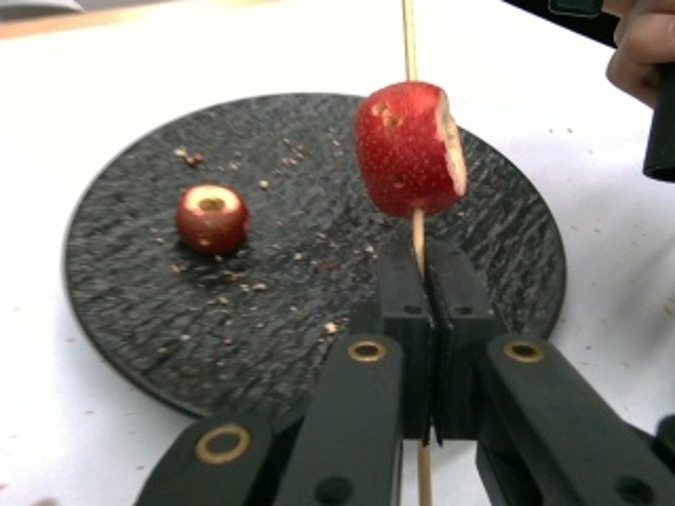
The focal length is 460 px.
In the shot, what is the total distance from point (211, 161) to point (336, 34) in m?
0.23

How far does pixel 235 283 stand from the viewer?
0.19 metres

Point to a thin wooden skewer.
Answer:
[416,239]

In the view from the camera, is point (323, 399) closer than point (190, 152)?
Yes

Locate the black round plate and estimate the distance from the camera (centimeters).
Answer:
(136, 285), 17.6 centimeters

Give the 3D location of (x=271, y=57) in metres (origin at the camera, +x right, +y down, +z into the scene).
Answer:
(-0.051, -0.152, 0.360)

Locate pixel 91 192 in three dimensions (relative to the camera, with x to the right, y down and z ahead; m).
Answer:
(-0.104, -0.026, 0.203)

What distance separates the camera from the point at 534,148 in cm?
29.4

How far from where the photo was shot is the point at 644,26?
0.13 m

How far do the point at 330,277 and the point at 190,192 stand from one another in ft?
0.22

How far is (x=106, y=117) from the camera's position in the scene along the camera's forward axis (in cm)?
28.7

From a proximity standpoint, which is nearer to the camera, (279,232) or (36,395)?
(36,395)

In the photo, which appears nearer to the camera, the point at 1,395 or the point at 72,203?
the point at 1,395

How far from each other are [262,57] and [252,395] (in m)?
0.29

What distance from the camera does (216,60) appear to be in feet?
1.15

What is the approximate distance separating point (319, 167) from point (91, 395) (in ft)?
0.48

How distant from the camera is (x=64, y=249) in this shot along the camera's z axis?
17.9 centimetres

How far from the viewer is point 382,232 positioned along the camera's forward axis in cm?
21.6

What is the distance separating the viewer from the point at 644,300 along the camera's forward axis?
206mm
